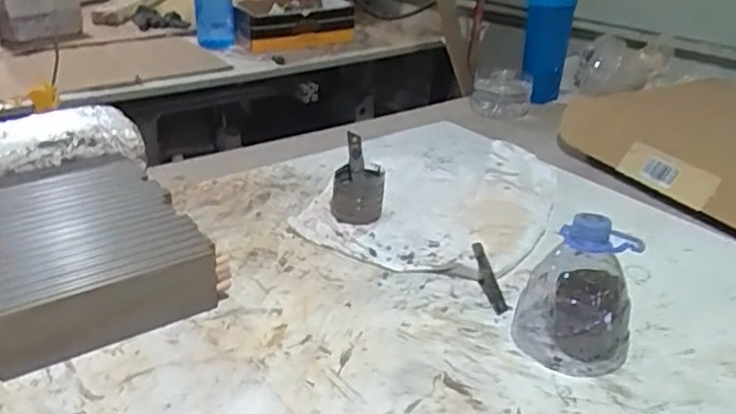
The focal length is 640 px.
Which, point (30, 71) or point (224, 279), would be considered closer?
point (224, 279)

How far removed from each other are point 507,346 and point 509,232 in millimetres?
206

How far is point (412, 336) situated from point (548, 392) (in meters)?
0.135

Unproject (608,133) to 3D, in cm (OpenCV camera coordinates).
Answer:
(38.6, -11.7, 107.4)

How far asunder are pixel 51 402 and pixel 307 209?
1.408 ft

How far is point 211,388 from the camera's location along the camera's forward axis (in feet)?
1.804

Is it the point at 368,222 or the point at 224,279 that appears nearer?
the point at 224,279

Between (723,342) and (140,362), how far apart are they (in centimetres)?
54.7

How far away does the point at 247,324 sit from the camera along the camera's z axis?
0.637m

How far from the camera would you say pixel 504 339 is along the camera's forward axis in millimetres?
625

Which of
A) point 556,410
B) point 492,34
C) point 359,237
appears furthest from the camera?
point 492,34

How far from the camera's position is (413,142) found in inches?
42.75

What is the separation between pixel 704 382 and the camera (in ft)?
1.905

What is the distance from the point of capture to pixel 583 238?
573 millimetres

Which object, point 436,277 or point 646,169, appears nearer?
point 436,277

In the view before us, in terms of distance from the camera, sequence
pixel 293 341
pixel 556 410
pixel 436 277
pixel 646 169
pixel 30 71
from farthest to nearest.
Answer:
pixel 30 71 → pixel 646 169 → pixel 436 277 → pixel 293 341 → pixel 556 410

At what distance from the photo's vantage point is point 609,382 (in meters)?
0.575

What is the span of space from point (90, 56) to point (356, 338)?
155.9cm

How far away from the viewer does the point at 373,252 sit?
775 millimetres

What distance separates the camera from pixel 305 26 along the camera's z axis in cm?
197.6

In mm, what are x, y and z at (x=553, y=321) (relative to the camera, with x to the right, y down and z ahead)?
(165, 103, 585)

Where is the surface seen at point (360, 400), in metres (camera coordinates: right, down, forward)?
(-0.006, 0.166, 0.548)

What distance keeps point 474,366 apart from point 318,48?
59.78 inches
